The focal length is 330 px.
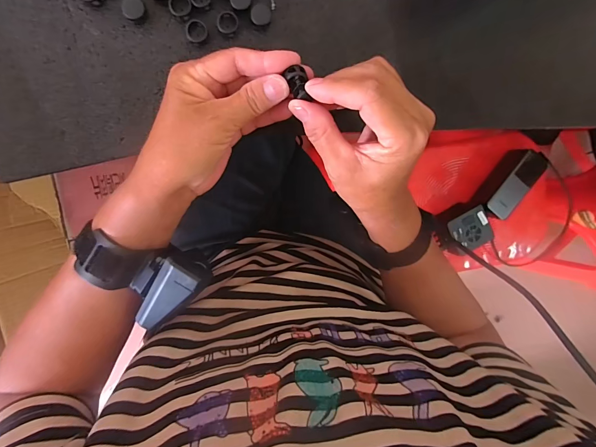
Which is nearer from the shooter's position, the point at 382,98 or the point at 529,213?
the point at 382,98

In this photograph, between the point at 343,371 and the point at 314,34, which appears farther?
the point at 314,34

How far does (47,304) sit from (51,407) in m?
0.07

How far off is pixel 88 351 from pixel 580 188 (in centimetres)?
94.0

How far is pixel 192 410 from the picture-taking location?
0.21 m

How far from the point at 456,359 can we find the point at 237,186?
0.969 ft

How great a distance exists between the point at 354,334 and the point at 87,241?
21.8 centimetres

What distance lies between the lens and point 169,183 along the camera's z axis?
21.0 centimetres

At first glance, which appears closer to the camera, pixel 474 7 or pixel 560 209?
pixel 474 7

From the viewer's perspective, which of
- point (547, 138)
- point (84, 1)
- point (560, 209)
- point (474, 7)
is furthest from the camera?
point (547, 138)

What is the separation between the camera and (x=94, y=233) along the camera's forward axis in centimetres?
21.8

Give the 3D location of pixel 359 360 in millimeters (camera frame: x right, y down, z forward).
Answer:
(45, 102, 254)

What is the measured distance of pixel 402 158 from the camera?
0.698ft

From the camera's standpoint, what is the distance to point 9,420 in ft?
0.71

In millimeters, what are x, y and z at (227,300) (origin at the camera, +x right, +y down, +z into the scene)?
(-68, 72, 309)

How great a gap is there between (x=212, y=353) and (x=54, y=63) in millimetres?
255

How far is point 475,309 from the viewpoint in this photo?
353 mm

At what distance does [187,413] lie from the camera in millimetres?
208

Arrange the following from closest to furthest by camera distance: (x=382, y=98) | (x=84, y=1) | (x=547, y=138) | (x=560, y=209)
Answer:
(x=382, y=98), (x=84, y=1), (x=560, y=209), (x=547, y=138)

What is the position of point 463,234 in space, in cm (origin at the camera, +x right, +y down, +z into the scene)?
(29.5, 1.8, 60.9)

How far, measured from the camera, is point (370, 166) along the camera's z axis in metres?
0.22

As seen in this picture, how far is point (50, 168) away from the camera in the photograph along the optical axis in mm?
242

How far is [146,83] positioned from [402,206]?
23.1 centimetres
